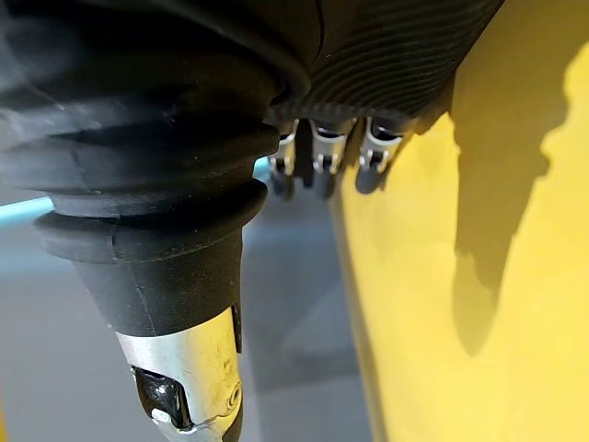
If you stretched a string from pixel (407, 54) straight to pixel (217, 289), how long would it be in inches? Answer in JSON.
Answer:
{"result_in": 3.6}
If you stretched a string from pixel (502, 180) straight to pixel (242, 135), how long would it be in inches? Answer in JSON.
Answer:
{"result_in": 4.2}
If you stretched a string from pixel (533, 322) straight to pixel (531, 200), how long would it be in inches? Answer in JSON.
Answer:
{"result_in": 1.8}
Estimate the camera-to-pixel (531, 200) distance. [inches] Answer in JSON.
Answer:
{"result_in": 3.8}
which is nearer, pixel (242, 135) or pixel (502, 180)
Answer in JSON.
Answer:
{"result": "pixel (242, 135)"}
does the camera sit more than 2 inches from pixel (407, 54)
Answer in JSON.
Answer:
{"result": true}
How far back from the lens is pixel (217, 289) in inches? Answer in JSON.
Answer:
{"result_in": 3.0}
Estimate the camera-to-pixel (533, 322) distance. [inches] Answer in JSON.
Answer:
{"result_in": 4.0}
